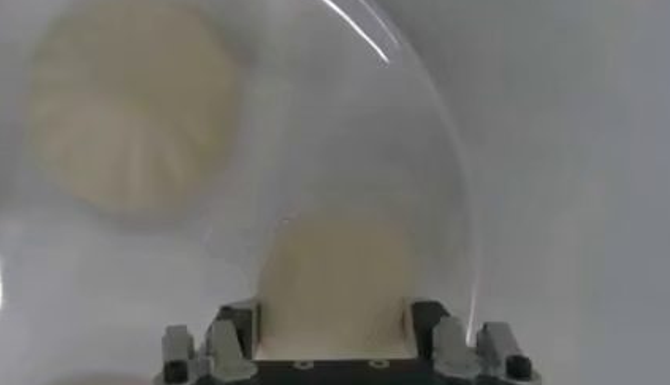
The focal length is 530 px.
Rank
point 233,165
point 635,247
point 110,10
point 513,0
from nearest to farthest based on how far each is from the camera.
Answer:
1. point 110,10
2. point 233,165
3. point 513,0
4. point 635,247

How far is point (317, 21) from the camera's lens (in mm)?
213

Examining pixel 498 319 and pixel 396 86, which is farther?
pixel 498 319

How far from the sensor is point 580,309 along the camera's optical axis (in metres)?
0.28

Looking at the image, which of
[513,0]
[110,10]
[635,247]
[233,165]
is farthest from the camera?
[635,247]

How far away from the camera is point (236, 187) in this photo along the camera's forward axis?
8.84 inches

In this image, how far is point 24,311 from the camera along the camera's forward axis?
20.6 centimetres

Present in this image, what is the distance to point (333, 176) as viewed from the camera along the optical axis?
233 mm

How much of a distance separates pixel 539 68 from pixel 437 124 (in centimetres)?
7.2

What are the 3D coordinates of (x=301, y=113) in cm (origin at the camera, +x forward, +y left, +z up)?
(22.5, 1.5, 3.4)

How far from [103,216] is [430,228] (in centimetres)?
14.3

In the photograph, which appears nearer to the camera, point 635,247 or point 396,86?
point 396,86

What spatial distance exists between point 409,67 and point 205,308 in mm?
135

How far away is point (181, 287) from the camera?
0.22 meters

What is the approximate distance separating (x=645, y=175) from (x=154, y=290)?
0.840 feet

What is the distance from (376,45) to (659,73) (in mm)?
167

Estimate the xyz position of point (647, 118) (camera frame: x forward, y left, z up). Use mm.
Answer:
(284, -164, 39)

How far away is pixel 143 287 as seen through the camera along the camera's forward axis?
0.22 m

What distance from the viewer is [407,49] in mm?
244

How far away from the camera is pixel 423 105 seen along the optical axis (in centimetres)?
22.8

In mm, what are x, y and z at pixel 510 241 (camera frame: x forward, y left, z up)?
(268, -88, -24)

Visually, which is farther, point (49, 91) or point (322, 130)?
point (322, 130)

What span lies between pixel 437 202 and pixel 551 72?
91mm
